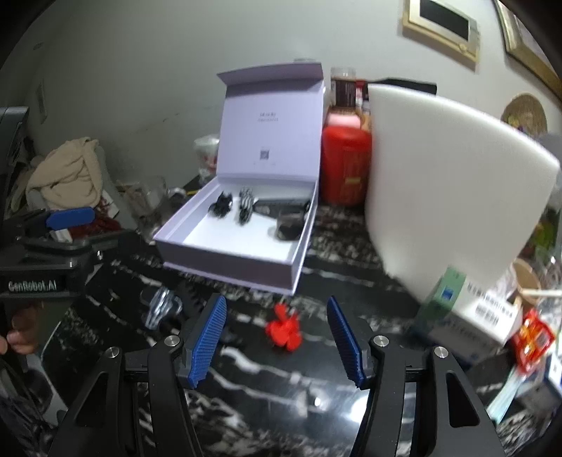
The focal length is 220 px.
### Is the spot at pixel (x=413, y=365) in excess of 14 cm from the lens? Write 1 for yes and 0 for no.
0

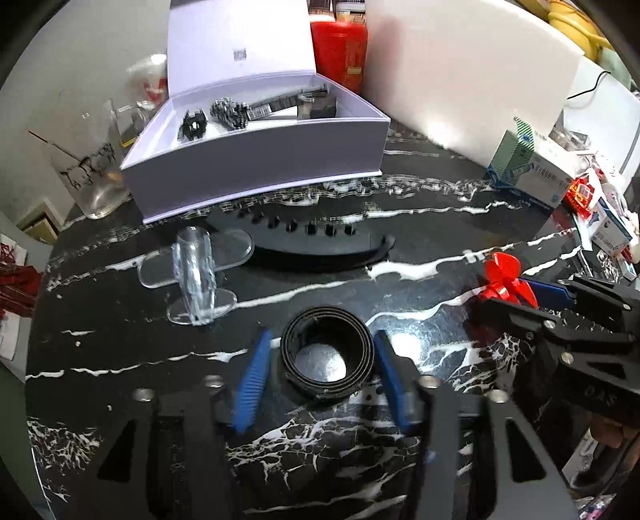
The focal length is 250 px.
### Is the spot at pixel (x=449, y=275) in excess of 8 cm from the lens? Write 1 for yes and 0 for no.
1

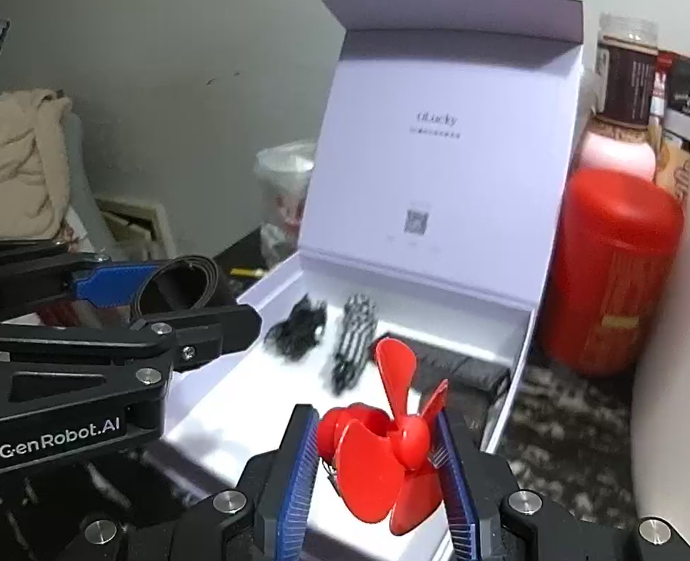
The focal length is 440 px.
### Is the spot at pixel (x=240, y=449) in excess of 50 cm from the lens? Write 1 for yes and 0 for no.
0

